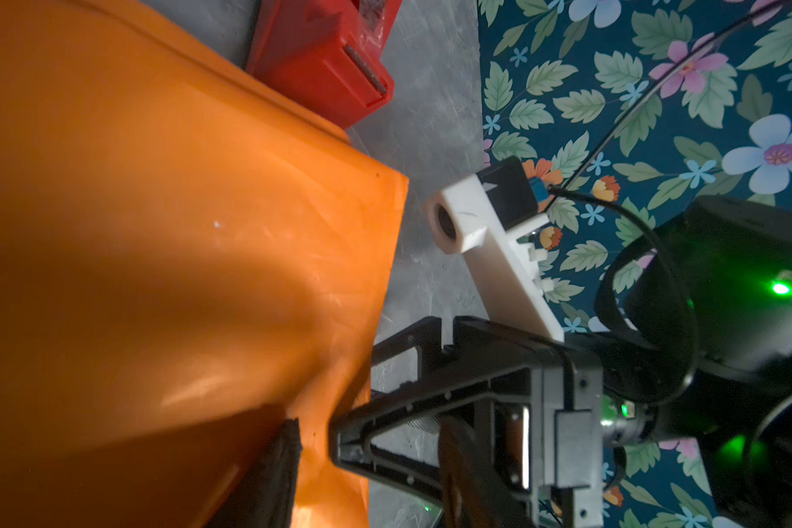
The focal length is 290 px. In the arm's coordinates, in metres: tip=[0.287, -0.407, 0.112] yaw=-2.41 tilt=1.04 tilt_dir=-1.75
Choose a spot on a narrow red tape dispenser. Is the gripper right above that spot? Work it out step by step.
Narrow red tape dispenser: at (319, 60)
Where the gripper would land: (316, 419)
Offset right in the image ≈ 0.011 m
Offset up in the image ≈ 0.146 m
Image right, in the arm's axes = (cos(yaw), sin(yaw)) = (cos(-2.41), sin(-2.41)) = (-0.744, -0.668)
Image up, in the arm's axes = (-sin(yaw), cos(yaw)) = (0.668, -0.744)
Move = offset right × image right + offset up × image up = 0.011 × (-0.744, -0.668) + 0.146 × (0.668, -0.744) = (0.089, -0.116) m
Goal = tip + move = (0.287, -0.407) + (0.089, -0.116) = (0.376, -0.523) m
Distance to move = √(0.089² + (-0.116)²) = 0.146 m
Lined up (within 0.02 m)? 0.146 ≥ 0.02, so no
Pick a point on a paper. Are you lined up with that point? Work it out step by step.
Paper: at (150, 229)
Where the gripper would land: (316, 419)
Offset right in the image ≈ -0.055 m
Offset up in the image ≈ 0.057 m
Image right, in the arm's axes = (cos(yaw), sin(yaw)) = (cos(-2.41), sin(-2.41)) = (-0.744, -0.668)
Image up, in the arm's axes = (-sin(yaw), cos(yaw)) = (0.668, -0.744)
Move = offset right × image right + offset up × image up = -0.055 × (-0.744, -0.668) + 0.057 × (0.668, -0.744) = (0.079, -0.006) m
Goal = tip + move = (0.287, -0.407) + (0.079, -0.006) = (0.366, -0.413) m
Distance to move = √(0.079² + (-0.006)²) = 0.079 m
Lined up (within 0.02 m)? 0.079 ≥ 0.02, so no
